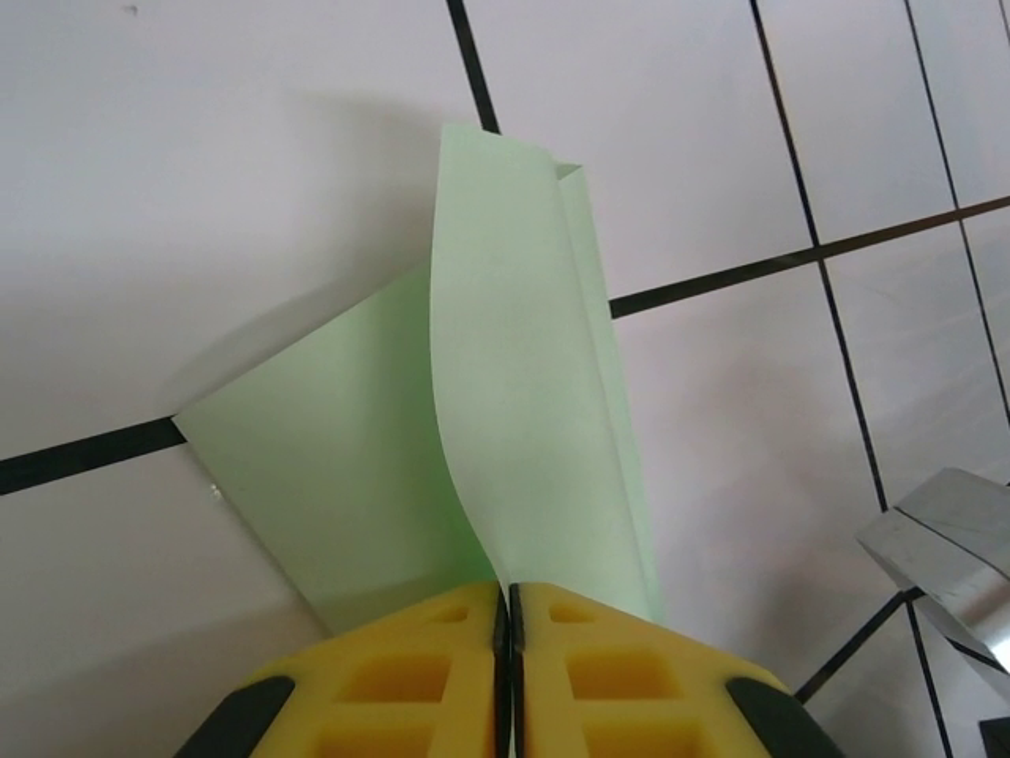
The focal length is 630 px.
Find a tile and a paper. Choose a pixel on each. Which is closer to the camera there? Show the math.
Tile: at (759, 488), depth ≈ 14.7 cm
Paper: at (450, 414), depth ≈ 9.5 cm
Comparison: 9.5 < 14.7
Closer: paper
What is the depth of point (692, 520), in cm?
13.4
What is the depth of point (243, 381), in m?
0.086
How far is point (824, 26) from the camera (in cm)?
19.0
